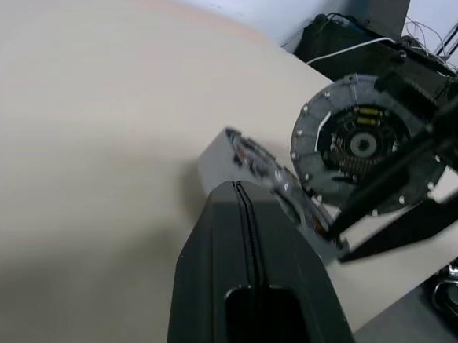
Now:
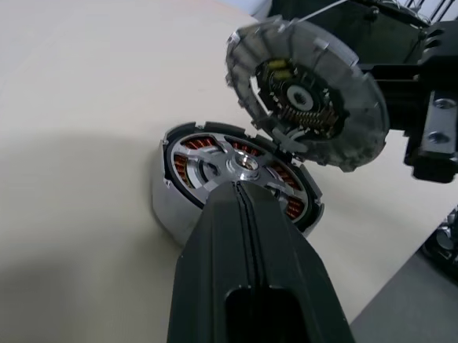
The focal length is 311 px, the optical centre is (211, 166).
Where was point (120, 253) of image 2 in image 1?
[133, 249]
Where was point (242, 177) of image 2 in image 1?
hidden
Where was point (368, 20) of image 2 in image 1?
[394, 63]
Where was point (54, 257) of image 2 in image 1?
[73, 242]
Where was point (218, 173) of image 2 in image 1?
hidden
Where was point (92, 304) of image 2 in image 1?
[102, 290]
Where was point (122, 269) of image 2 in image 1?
[132, 263]
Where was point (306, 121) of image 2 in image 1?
moved
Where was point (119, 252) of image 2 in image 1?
[132, 247]
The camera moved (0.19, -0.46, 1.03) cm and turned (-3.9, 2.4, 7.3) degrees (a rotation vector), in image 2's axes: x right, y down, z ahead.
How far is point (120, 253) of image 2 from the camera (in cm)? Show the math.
Match in image 1: (133, 249)
Lens distortion: small
With the camera's turn undone = (133, 249) rotated by (3.9, -2.4, -7.3) degrees = (130, 237)
Shift in y = 237 - 253 = -16 px
Pixels from centre = 237 - 166 = 71 px
Depth = (focal length * move down - pixels from centre * move ahead) / shift = (311 * (-0.46) - 71 * 1.03) / (-16) = (-143.06 - 73.13) / (-16) = -216.19 / (-16) = 13.5 cm
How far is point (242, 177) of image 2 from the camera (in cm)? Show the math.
Match in image 1: hidden, so can't triangulate
Depth: about 15.6 cm
